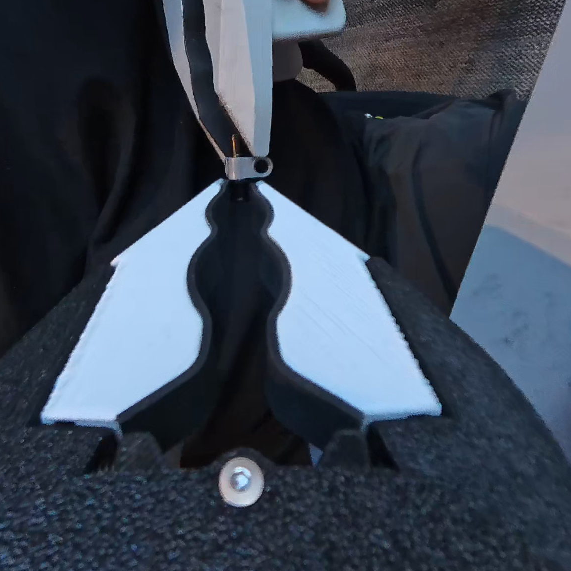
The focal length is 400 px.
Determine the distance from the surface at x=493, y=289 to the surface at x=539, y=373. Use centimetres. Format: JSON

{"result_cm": 2.6}

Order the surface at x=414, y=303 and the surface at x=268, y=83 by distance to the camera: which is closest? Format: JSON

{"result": "surface at x=414, y=303"}

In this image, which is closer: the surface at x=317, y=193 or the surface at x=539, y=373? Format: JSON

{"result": "surface at x=539, y=373"}

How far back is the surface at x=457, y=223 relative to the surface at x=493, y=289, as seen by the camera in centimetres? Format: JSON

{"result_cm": 11.1}

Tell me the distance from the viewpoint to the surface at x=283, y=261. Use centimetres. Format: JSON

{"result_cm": 9.8}

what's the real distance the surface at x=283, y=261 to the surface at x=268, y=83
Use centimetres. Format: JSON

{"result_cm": 6.7}

